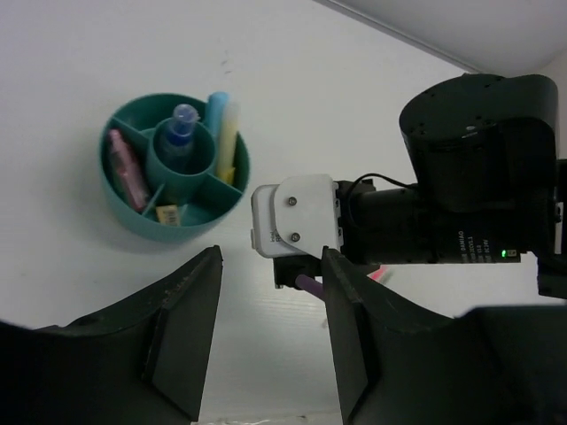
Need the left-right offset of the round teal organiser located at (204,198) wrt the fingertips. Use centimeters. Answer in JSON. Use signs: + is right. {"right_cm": -9}
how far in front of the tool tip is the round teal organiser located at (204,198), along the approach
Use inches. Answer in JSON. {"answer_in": 7}
